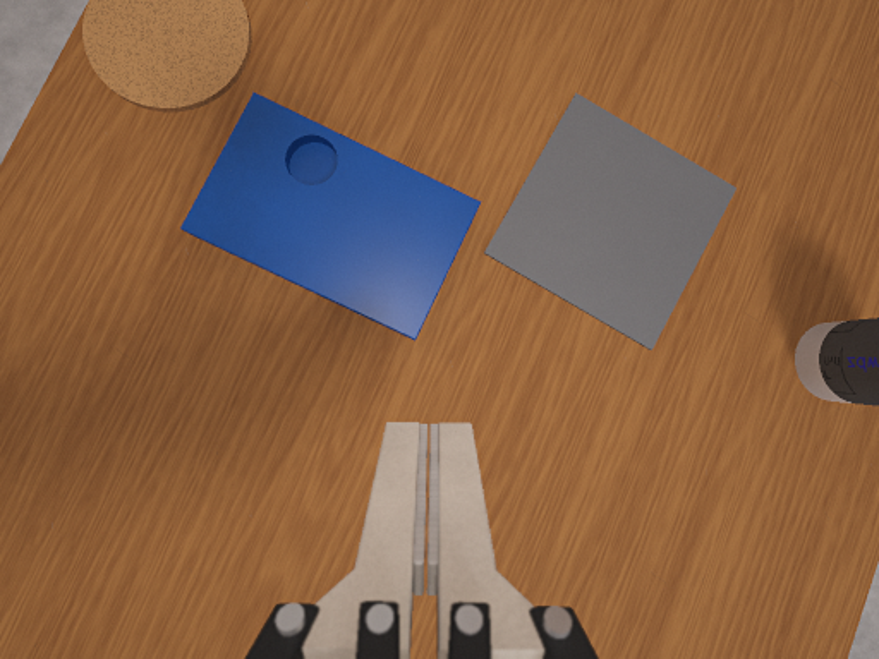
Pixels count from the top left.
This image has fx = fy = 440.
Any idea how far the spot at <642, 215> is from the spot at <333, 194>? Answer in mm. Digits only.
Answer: 169
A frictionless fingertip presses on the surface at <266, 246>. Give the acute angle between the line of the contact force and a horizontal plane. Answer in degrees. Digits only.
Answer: 90
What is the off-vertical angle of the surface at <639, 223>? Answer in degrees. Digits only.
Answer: 90
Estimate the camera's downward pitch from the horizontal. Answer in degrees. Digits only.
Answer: 85
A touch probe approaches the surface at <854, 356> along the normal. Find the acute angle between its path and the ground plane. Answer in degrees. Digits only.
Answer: 0
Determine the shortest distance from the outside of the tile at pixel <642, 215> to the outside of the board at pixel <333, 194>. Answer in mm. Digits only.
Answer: 13
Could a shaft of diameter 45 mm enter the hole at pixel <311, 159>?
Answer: No
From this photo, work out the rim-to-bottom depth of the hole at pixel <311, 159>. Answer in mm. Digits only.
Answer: 8
